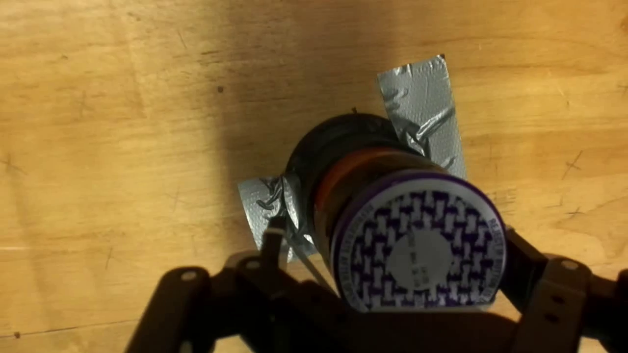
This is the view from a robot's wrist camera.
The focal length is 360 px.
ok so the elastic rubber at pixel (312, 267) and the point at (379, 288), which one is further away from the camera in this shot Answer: elastic rubber at pixel (312, 267)
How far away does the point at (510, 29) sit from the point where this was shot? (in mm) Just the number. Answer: 249
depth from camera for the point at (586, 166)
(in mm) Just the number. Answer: 276
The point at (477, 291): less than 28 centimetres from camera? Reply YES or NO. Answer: YES.
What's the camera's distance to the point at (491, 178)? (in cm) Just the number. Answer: 27.2
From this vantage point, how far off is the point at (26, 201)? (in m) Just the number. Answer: 0.251
